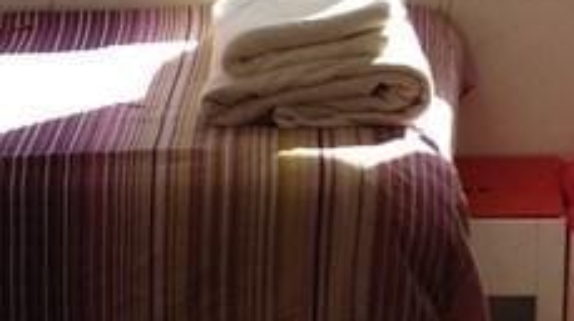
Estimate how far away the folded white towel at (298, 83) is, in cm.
269.9
